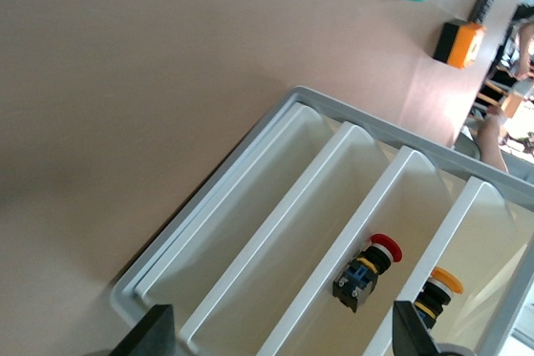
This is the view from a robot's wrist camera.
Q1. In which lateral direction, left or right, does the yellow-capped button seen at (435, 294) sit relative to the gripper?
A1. right

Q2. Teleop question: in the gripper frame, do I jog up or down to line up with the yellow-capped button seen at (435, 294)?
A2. down

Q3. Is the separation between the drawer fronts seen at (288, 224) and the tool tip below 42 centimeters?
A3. yes

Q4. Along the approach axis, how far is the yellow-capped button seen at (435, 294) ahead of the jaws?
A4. 172 millimeters

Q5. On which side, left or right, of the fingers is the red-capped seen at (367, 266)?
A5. right

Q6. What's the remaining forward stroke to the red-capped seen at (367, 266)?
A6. 190 millimeters

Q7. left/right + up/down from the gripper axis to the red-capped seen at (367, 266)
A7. right by 67 millimeters, down by 47 millimeters

